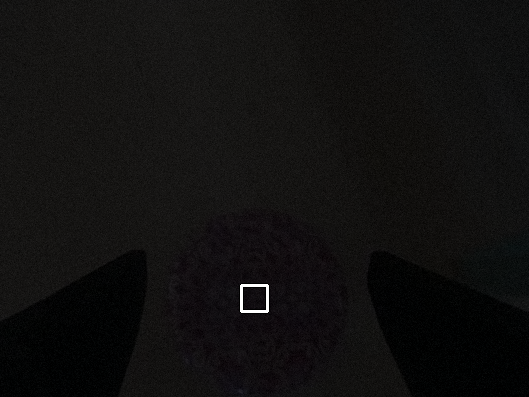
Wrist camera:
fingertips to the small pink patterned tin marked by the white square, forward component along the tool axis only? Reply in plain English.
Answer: About 1.7 cm.
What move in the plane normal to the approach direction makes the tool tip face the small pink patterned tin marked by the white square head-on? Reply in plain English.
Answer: 0.0 cm left and 2.2 cm down, roughly.
